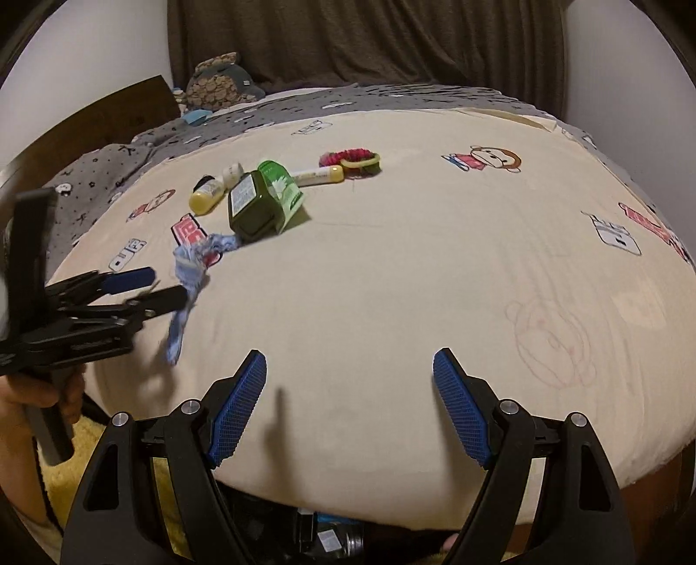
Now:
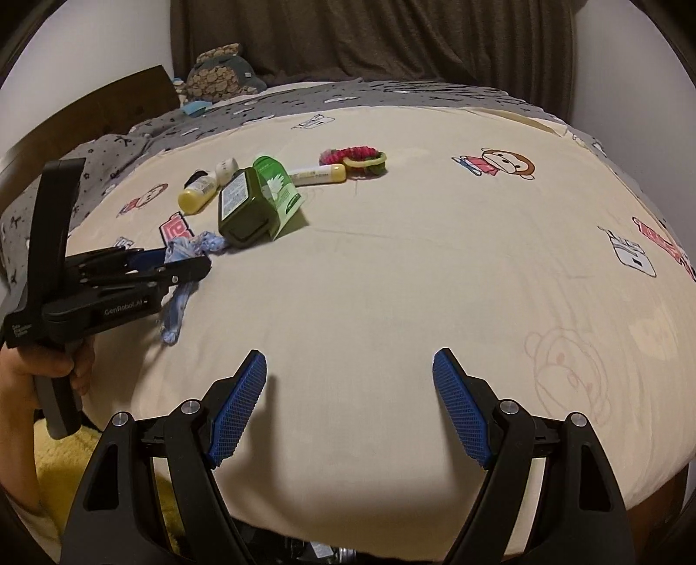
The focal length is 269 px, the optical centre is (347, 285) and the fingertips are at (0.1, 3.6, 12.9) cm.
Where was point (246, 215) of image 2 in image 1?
[254, 212]
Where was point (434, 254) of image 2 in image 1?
[425, 241]
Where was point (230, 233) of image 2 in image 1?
[241, 228]
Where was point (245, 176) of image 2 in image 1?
[251, 178]
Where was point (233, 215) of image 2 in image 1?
[243, 212]
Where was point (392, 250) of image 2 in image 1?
[386, 238]
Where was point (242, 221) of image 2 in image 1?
[250, 217]
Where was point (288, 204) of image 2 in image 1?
[292, 201]
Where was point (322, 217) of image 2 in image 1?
[323, 212]
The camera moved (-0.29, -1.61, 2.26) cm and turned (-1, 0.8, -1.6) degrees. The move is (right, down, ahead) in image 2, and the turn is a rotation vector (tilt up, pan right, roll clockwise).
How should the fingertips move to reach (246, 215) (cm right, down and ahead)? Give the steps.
In image 1: (254, 212)
Lens distortion: too large to triangulate
Depth by eye: about 19.8 cm
Right of the camera: about -8.0 cm
Down from the camera: about -5.6 cm
From the fingertips = (right, down, depth) - fingertips = (-8.0, -5.6, 19.8) - (0.1, 3.6, 12.9) = (-8.1, -9.2, 6.9) cm
Between the fingers? no
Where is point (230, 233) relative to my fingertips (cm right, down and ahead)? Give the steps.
In image 1: (241, 228)
Lens distortion: too large to triangulate
Depth by eye: about 20.0 cm
Right of the camera: about -9.4 cm
Down from the camera: about -4.2 cm
From the fingertips = (right, down, depth) - fingertips = (-9.4, -4.2, 20.0) - (0.1, 3.6, 12.9) = (-9.5, -7.8, 7.1) cm
Between the fingers? no
